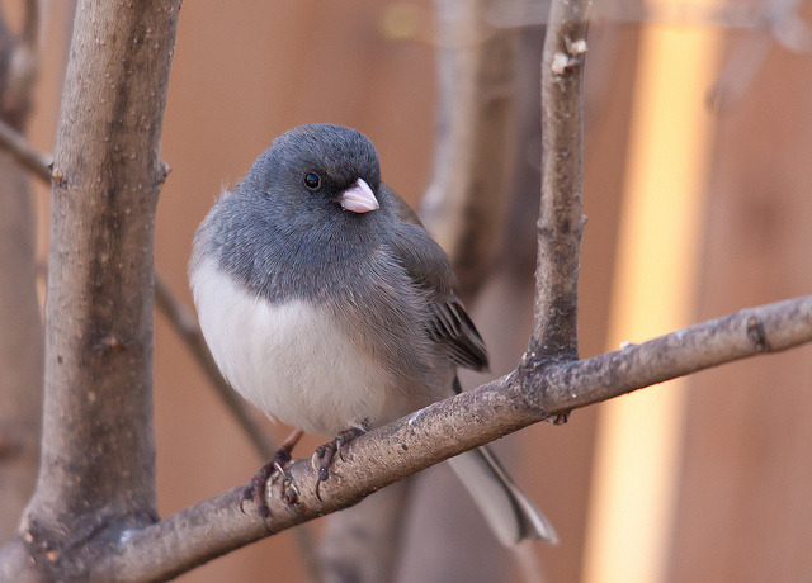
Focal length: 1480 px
<question>At what distance from the camera does the bird appear? No need to be exact. Reply in plain English.</question>
<answer>The bird has a depth from the camera of 0.37 m.</answer>
<question>What's the camera depth reading for the spot at (675, 117)? No need to be exact. Reply in plain English.</question>
<answer>The spot at (675, 117) has a depth from the camera of 0.51 m.</answer>
<question>Is the spot at (259, 218) in excess of 0.52 m from the lens? Reply YES or NO.</question>
<answer>NO</answer>
<question>does the camera sit more than 0.67 m from the spot at (133, 486)
Reply YES or NO.</question>
<answer>NO</answer>
<question>Are the camera and the spot at (13, 295) separated by more than 0.8 m? Reply YES or NO.</question>
<answer>NO</answer>
